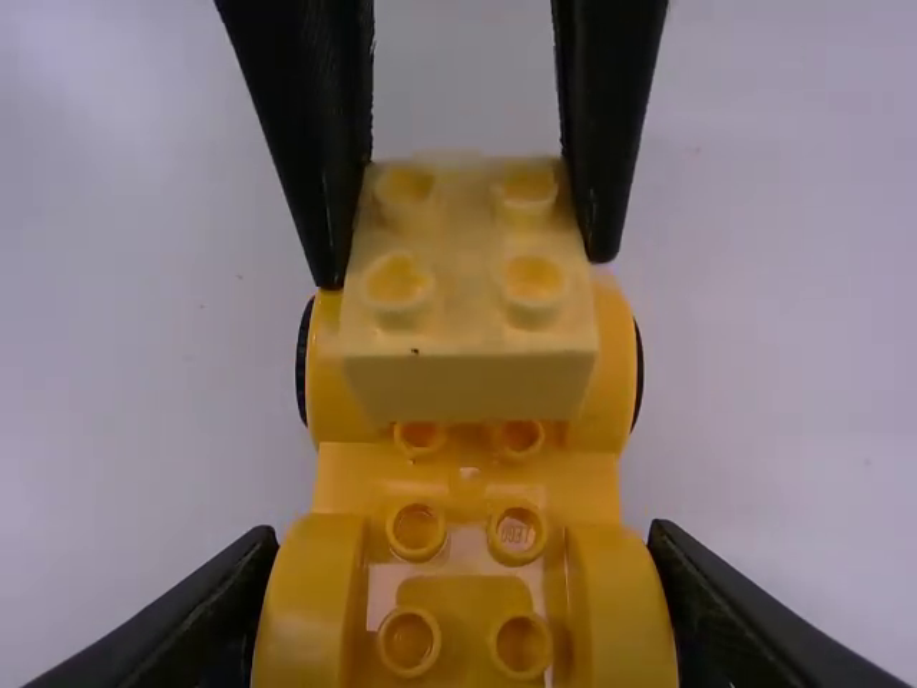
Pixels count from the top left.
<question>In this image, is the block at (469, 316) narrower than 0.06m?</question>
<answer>Yep</answer>
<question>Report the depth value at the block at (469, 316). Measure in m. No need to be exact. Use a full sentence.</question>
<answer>The depth of the block at (469, 316) is 0.07m.</answer>
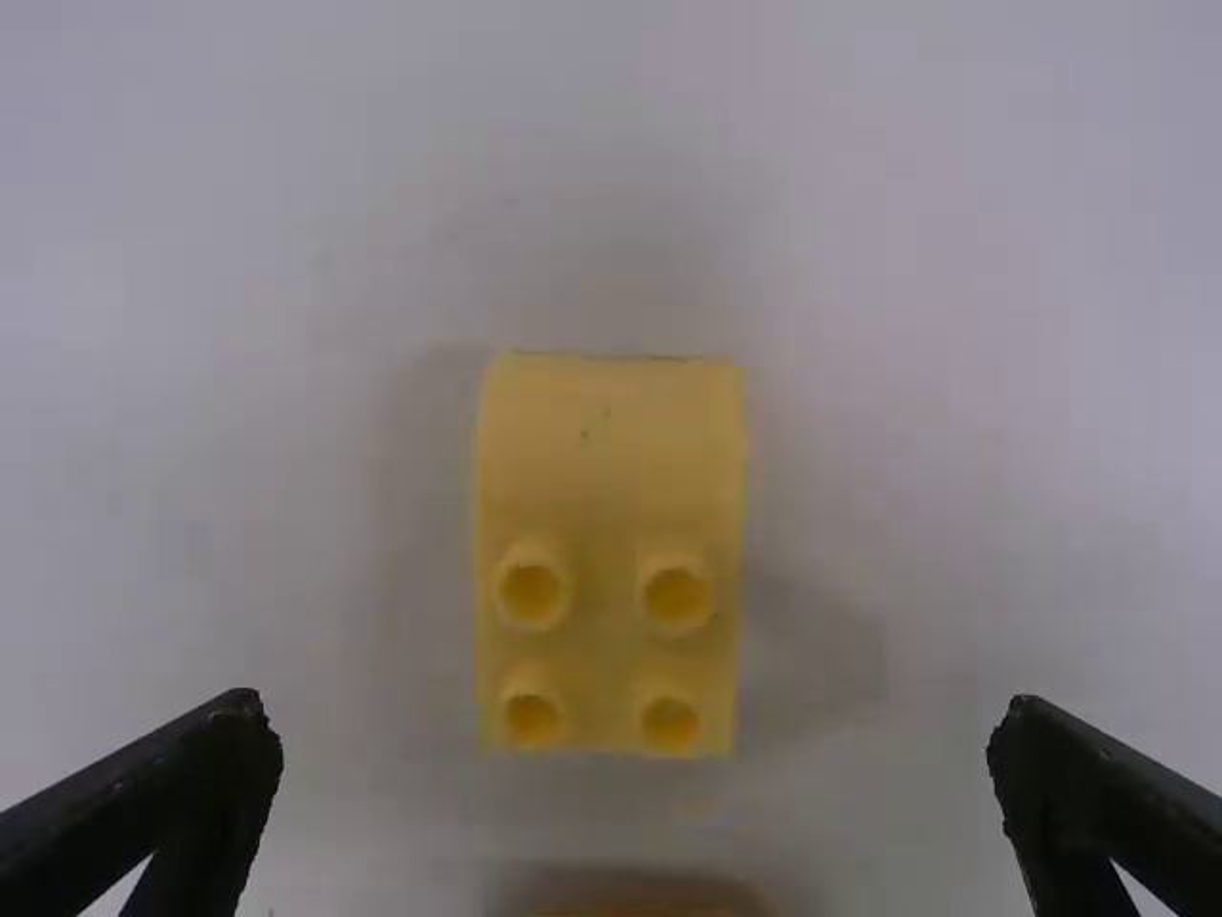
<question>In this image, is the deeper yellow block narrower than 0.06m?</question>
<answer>Yep</answer>
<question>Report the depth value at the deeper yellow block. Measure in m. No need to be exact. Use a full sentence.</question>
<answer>The depth of the deeper yellow block is 0.08m.</answer>
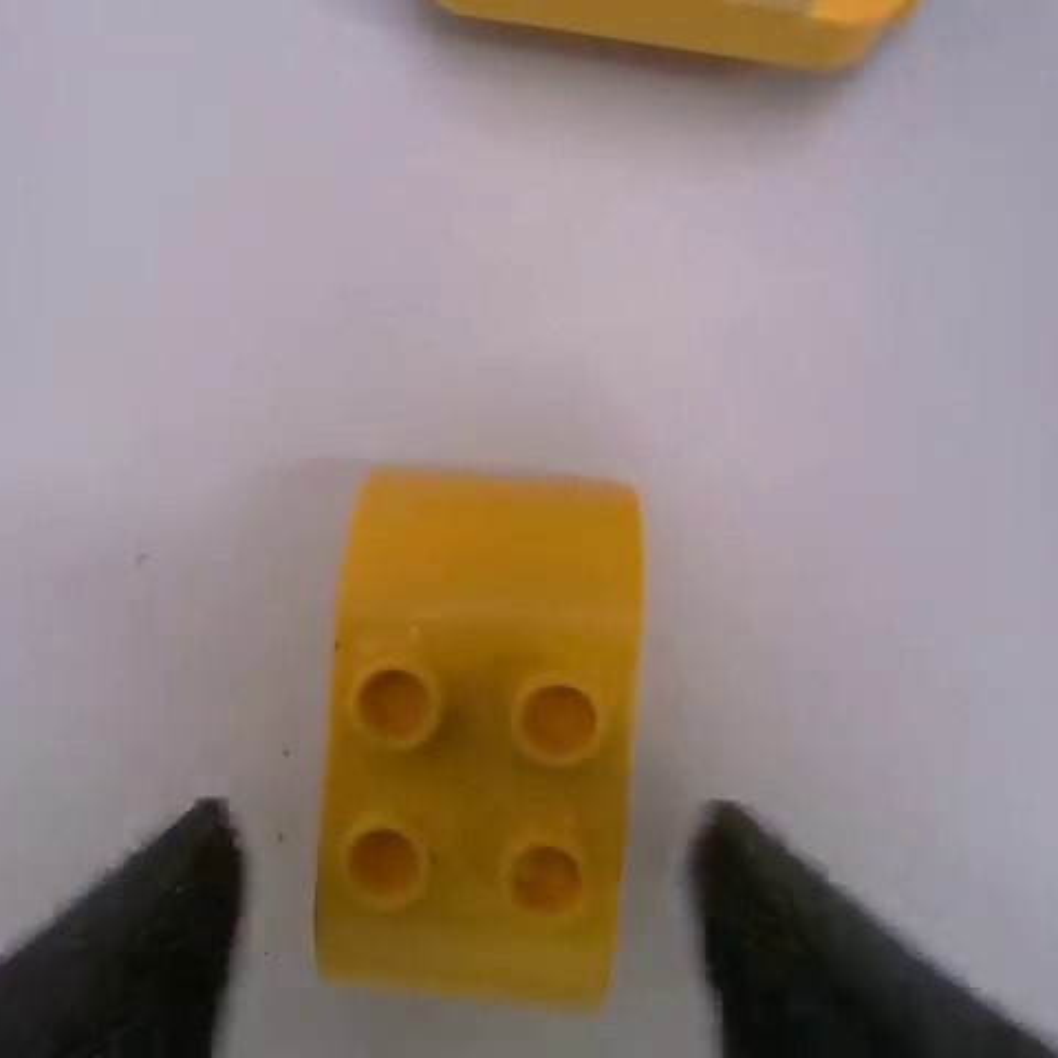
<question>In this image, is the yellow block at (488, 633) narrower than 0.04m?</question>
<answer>Yep</answer>
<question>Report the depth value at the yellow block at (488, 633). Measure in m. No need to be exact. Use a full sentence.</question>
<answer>The depth of the yellow block at (488, 633) is 0.08m.</answer>
